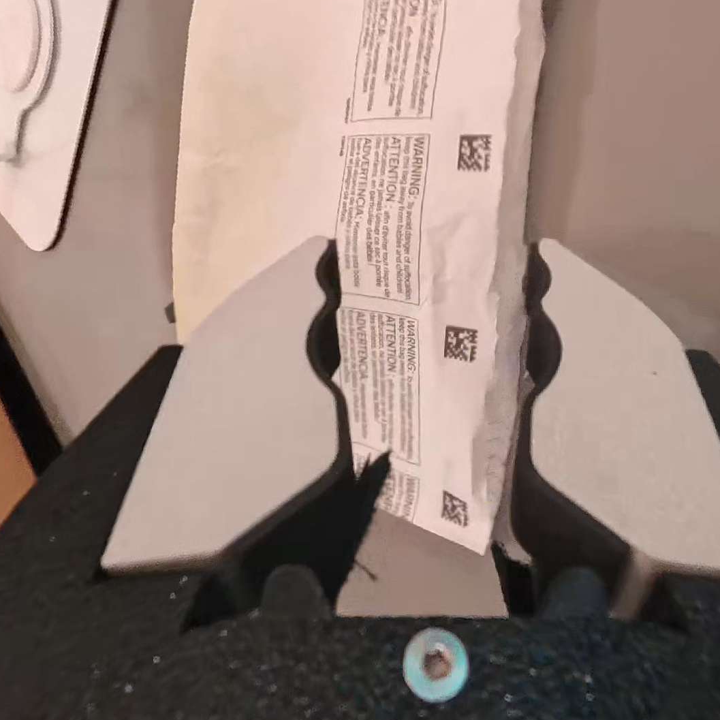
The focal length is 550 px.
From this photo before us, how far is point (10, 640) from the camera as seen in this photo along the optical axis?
0.064 meters

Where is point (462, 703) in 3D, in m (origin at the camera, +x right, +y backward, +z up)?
(0.010, -0.051, -0.029)

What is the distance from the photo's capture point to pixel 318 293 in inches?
4.17

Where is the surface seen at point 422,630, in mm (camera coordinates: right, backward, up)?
(7, -56, -25)

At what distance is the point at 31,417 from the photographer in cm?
41.1

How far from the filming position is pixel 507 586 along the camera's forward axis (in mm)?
184

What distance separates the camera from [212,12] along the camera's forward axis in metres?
0.209

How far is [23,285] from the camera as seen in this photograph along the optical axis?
396mm

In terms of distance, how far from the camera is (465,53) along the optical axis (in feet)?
0.474

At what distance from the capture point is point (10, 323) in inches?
16.39

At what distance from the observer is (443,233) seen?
0.523 feet
